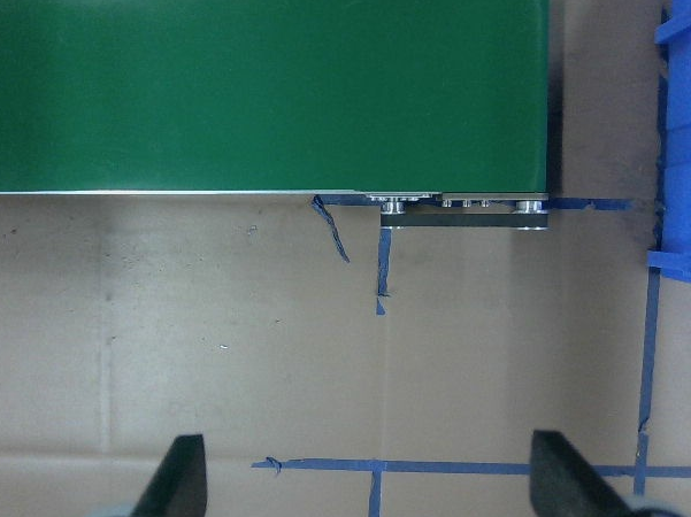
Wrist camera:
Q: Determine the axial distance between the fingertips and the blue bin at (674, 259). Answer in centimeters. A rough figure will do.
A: 27 centimeters forward.
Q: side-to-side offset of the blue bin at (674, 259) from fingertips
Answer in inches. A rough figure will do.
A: Roughly 11 inches right for the blue bin at (674, 259).
